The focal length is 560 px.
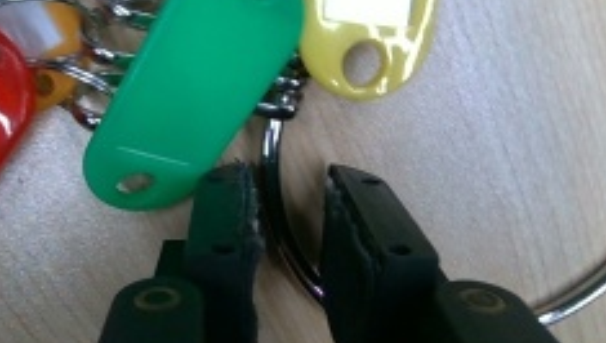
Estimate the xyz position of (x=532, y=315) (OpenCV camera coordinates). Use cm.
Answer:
(2.8, 1.8, 7.0)

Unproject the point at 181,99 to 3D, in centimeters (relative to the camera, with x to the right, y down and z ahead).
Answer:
(-2.0, -1.2, 8.9)

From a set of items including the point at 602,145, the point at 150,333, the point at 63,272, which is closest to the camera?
the point at 150,333

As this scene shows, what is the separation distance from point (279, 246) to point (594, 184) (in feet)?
0.224

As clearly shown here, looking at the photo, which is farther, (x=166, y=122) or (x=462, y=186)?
(x=462, y=186)

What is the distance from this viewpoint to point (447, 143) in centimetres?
11.5

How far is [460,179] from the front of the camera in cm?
11.8

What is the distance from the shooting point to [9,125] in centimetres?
8.6

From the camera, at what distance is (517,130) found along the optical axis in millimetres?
117

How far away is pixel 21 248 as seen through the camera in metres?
0.100

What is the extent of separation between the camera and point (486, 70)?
0.113m

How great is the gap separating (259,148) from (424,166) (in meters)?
0.033

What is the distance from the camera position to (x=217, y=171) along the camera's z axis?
0.091 metres

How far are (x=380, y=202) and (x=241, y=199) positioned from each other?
21 millimetres

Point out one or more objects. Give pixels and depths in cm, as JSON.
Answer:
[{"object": "green tag", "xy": [197, 78], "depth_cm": 8.8}]

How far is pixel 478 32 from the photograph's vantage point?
11.0cm

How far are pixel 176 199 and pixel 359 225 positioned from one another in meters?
0.032

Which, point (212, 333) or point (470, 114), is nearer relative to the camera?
point (212, 333)
